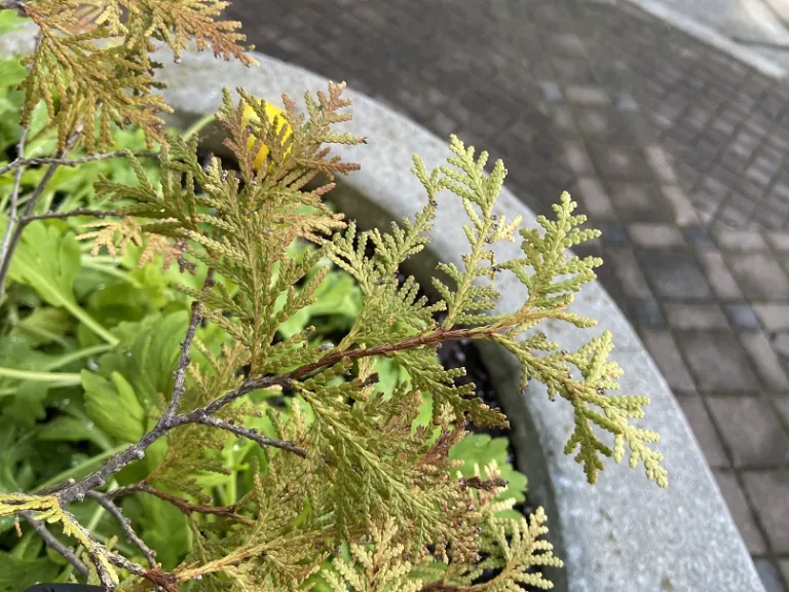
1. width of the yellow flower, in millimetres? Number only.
42
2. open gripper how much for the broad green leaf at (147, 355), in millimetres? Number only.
40
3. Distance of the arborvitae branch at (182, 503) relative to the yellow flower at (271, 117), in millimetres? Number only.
283
